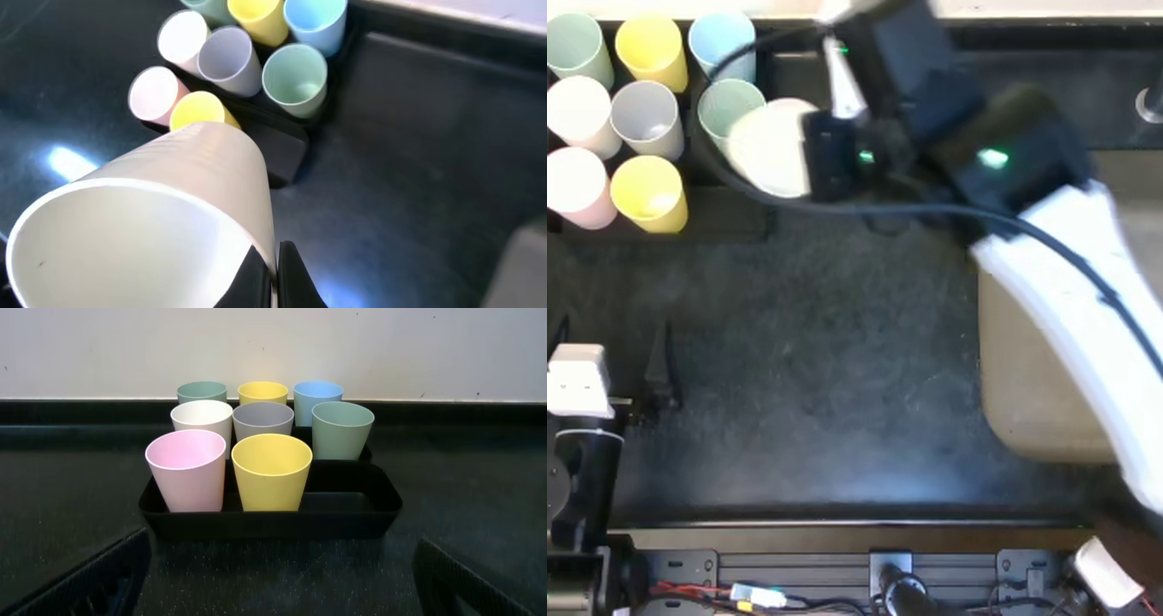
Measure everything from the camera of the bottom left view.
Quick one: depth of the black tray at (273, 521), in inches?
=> 10.5 inches
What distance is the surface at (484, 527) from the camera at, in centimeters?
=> 29.9 centimeters
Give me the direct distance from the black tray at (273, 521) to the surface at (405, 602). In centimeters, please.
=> 13.1 centimeters
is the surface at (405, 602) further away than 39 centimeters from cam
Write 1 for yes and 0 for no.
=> 0
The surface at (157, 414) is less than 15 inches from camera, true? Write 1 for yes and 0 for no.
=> 0
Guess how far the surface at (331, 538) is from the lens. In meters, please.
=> 0.287 meters
